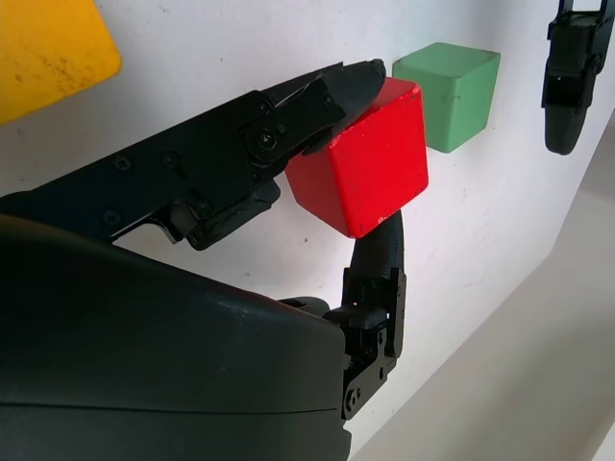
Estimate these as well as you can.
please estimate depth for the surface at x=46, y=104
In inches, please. 3.4 in
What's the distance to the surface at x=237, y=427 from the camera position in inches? 2.7 in
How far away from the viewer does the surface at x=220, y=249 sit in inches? 8.2 in
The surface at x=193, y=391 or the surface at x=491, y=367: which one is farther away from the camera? the surface at x=491, y=367
